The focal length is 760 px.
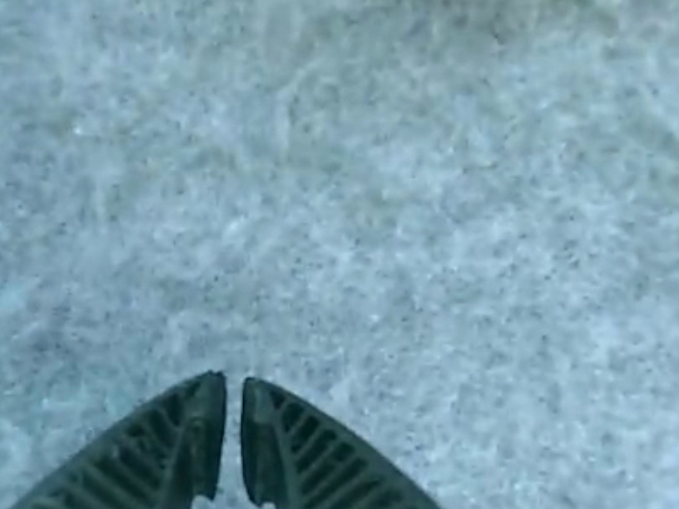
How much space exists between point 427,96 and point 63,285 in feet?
0.26

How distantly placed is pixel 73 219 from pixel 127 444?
0.06 m

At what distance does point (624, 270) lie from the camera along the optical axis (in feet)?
0.46

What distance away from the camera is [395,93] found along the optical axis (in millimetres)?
145

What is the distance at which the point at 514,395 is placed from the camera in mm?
138

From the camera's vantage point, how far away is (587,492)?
135mm

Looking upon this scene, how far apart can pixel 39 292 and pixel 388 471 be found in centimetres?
7.8

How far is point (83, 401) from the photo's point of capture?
0.453 feet

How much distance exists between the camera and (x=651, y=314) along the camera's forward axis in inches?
5.50

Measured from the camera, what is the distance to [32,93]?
0.480 ft

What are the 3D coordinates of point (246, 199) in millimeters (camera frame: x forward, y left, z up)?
(143, 18, 10)

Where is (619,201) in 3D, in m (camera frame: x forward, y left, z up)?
(0.142, -0.050, 0.010)

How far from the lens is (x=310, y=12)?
0.15 metres

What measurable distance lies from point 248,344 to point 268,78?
51 mm

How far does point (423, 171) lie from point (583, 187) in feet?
0.10

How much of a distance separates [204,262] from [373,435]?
0.04m

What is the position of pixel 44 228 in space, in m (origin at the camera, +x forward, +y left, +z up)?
(0.143, 0.057, 0.005)

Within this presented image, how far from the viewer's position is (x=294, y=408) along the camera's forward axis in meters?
0.12
